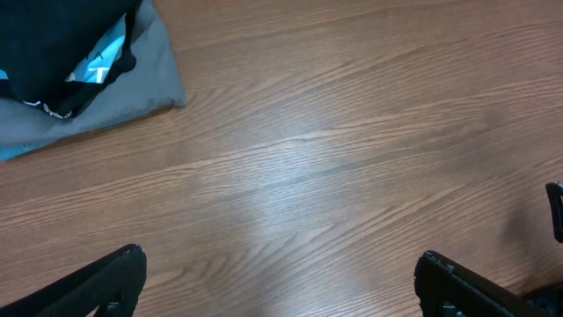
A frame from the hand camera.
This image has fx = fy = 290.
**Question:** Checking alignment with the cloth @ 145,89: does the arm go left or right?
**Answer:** left

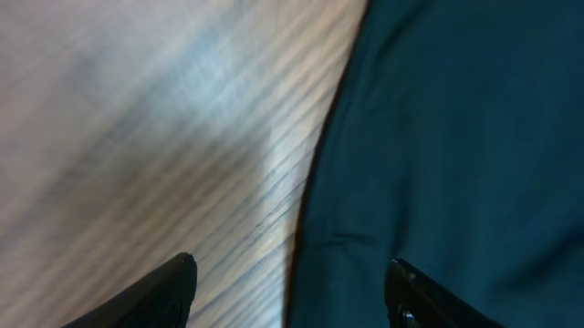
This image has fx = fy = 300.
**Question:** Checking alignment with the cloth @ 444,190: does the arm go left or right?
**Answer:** right

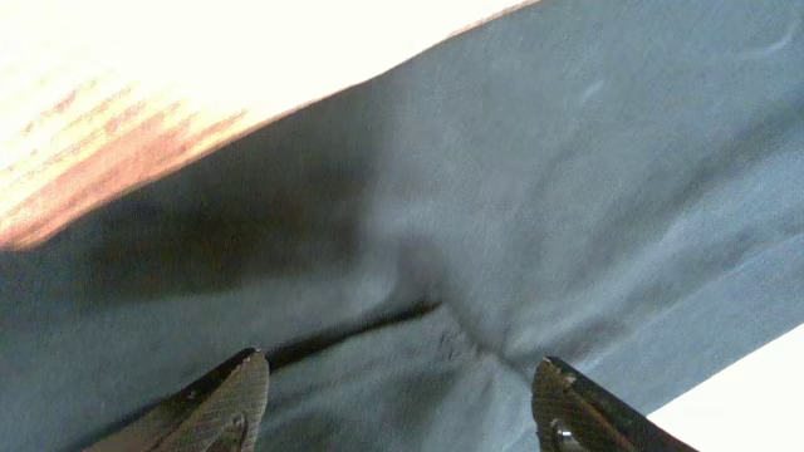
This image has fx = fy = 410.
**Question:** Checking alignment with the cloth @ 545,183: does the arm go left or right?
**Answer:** right

